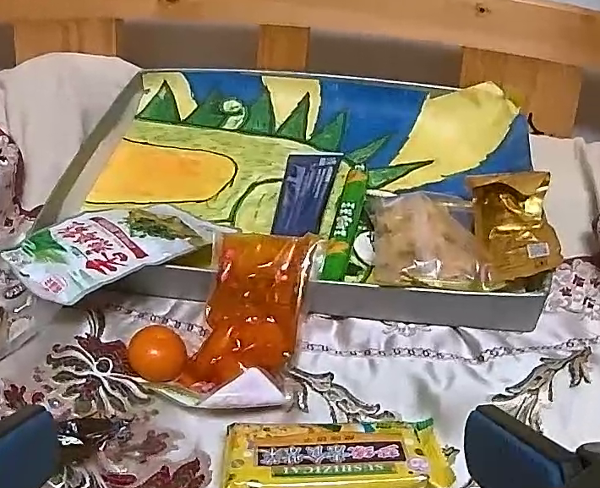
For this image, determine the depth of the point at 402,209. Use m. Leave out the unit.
0.424
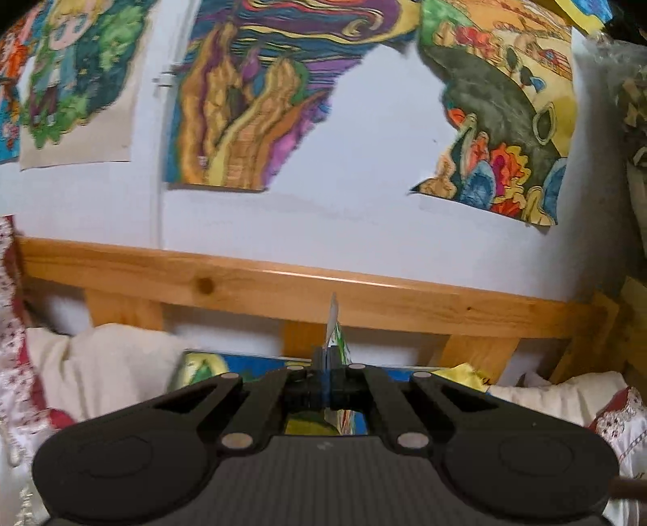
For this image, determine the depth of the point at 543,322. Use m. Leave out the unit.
0.325
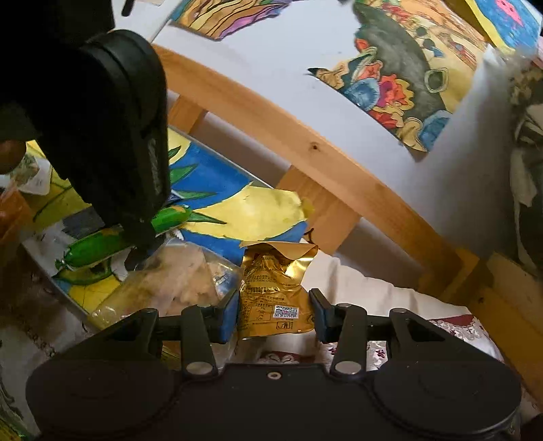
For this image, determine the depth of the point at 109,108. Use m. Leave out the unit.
0.061
